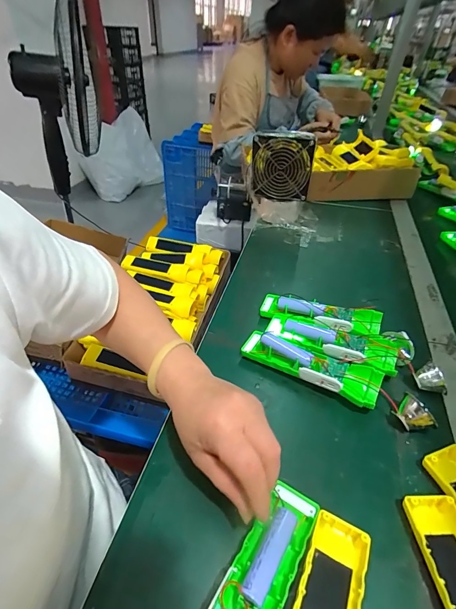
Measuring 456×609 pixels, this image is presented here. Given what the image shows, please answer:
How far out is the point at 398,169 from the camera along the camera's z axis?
0.772m

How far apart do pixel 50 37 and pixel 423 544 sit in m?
2.594

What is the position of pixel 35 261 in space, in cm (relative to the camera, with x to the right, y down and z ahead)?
(-14.0, -3.2, 24.1)

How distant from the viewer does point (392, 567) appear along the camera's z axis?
26.5cm

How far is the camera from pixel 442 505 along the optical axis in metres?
0.291

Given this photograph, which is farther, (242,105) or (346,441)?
(242,105)

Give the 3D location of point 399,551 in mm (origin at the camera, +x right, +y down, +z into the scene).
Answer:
(140, 201, 271)

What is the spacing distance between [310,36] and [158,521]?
126.5cm

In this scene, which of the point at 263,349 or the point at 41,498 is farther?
the point at 263,349

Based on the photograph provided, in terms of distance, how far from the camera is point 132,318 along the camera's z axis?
34.0cm

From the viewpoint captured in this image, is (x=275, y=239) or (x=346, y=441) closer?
(x=346, y=441)

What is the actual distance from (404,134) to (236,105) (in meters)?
0.626

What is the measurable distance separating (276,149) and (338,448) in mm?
553

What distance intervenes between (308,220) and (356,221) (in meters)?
0.106

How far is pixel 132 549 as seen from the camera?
0.270 meters

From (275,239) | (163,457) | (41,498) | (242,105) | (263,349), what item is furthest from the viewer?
(242,105)

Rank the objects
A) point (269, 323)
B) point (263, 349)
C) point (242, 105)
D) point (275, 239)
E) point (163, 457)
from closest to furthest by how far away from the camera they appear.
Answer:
point (163, 457) → point (263, 349) → point (269, 323) → point (275, 239) → point (242, 105)

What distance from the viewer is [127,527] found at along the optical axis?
0.283 metres

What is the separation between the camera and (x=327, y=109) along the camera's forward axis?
3.897 ft

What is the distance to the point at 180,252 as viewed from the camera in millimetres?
805

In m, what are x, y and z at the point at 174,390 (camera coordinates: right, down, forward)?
(-0.047, 0.075, 0.291)

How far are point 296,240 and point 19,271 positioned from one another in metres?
0.524

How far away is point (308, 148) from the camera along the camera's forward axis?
0.633 meters
